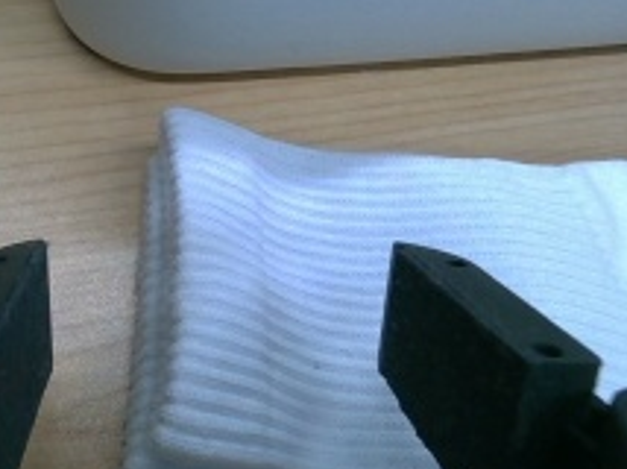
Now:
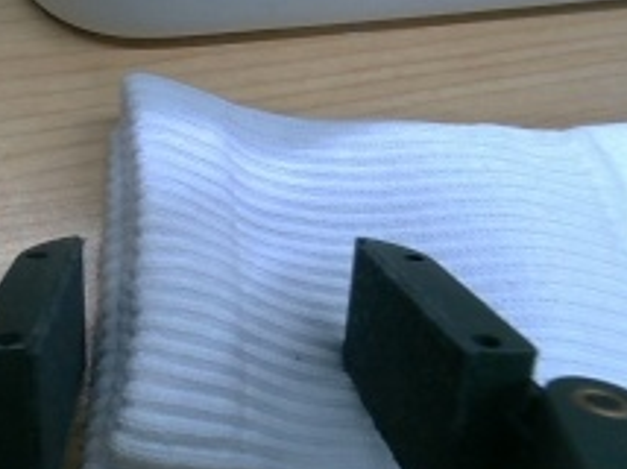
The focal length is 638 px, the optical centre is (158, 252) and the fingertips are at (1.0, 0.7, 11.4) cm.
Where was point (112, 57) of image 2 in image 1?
[147, 90]
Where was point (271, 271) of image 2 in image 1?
[295, 287]
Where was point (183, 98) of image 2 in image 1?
[215, 130]
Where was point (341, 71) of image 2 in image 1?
[356, 108]
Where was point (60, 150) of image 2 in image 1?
[100, 175]
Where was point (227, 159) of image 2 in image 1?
[255, 186]
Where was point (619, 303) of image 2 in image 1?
[610, 322]
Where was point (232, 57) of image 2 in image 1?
[257, 92]
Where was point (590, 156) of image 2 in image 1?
[584, 190]
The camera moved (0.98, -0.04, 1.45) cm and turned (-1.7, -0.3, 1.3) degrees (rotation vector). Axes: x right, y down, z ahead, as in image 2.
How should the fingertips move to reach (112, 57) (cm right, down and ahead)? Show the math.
Same point in image 1: (147, 90)
Lens distortion: small
Without the rotation = (147, 90) rotated by (1.7, 0.3, -1.3) degrees = (146, 70)
Disparity in x = 146 − 112 = 34 px
Pixels from centre = 146 − 158 = -12 px
Depth = (focal length × move right − pixels from centre × move ahead) / disparity = (638 × 0.98 − (-12) × 1.45) / 34 = (625.24 − (-17.4)) / 34 = 642.64 / 34 = 18.9 cm
Right of the camera = (x − centre x) × depth / focal length = (112 − 158) × 18.9 / 638 = -1.4 cm
Down from the camera = (y − centre y) × depth / focal length = (57 − 252) × 18.9 / 638 = -5.8 cm
Offset = (right, down, depth) − fingertips = (-1.4, -5.8, 18.9) − (1.0, 0.7, 11.4) = (-2.4, -6.5, 7.5) cm
Between the fingers? no
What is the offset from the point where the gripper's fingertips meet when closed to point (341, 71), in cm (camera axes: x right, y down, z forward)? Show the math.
Same point in image 1: (356, 108)
Lens distortion: small
Without the rotation = (356, 108) rotated by (1.7, 0.3, -1.3) degrees = (358, 83)
Disparity in x = 358 − 341 = 17 px
Pixels from centre = 358 − 158 = 200 px
Depth = (focal length × move right − pixels from centre × move ahead) / disparity = (638 × 0.98 − 200 × 1.45) / 17 = (625.24 − 290) / 17 = 335.24 / 17 = 19.7 cm
Right of the camera = (x − centre x) × depth / focal length = (341 − 158) × 19.7 / 638 = 5.7 cm
Down from the camera = (y − centre y) × depth / focal length = (71 − 252) × 19.7 / 638 = -5.6 cm
Offset = (right, down, depth) − fingertips = (5.7, -5.6, 19.7) − (1.0, 0.7, 11.4) = (4.7, -6.3, 8.3) cm
Between the fingers? no
